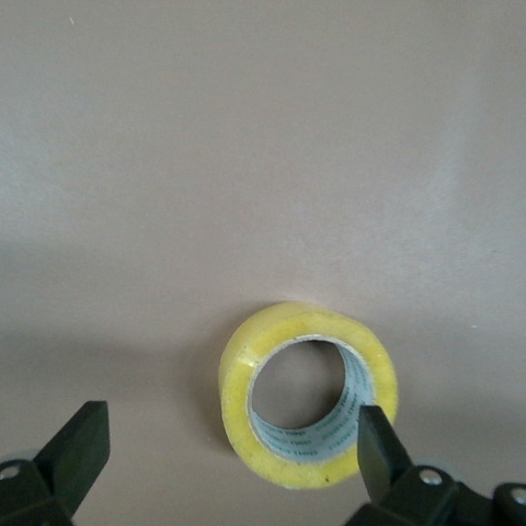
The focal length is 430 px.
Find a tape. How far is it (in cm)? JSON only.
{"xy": [315, 455], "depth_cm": 27.2}
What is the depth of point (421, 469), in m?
0.109
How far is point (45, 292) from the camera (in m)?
0.277
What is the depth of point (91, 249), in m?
0.280
